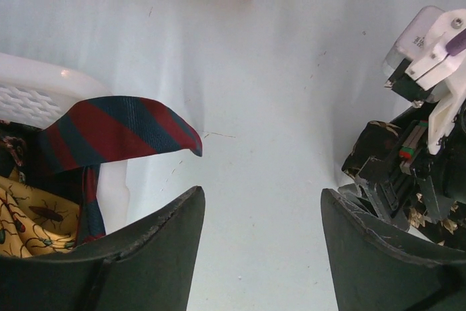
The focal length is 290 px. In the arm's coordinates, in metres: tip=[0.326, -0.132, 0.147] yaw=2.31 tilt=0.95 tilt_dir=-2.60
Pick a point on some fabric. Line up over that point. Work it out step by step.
Fabric: pixel (28, 158)
Where the gripper would land: (225, 184)
Offset right in the picture ≈ -0.150 m
Offset up in the picture ≈ 0.023 m
Picture right, in the arm's axes = (cos(yaw), sin(yaw)) = (cos(2.31), sin(2.31)) = (-0.674, 0.739)
Picture up, in the arm's axes = (-sin(yaw), cos(yaw)) = (-0.739, -0.674)
Move = offset right × picture right + offset up × picture up = -0.150 × (-0.674, 0.739) + 0.023 × (-0.739, -0.674) = (0.084, -0.126) m
New position = tip + move = (0.326, -0.132) + (0.084, -0.126) = (0.410, -0.258) m
Length of the move = √(0.084² + (-0.126)²) = 0.151 m
Lined up before moving (within 0.02 m)? 0.151 ≥ 0.02, so no
